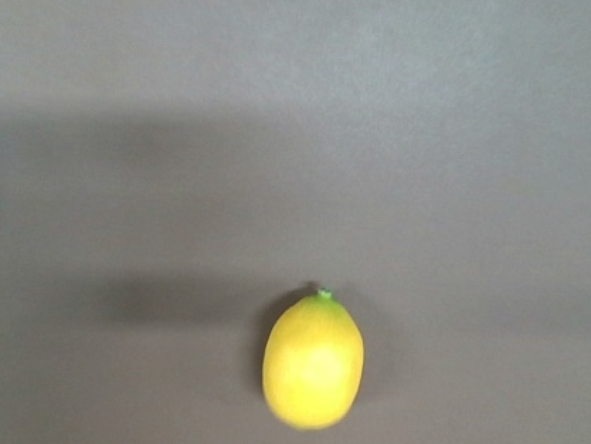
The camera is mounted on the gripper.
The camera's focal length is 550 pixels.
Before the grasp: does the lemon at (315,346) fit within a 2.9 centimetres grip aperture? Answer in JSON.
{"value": false}
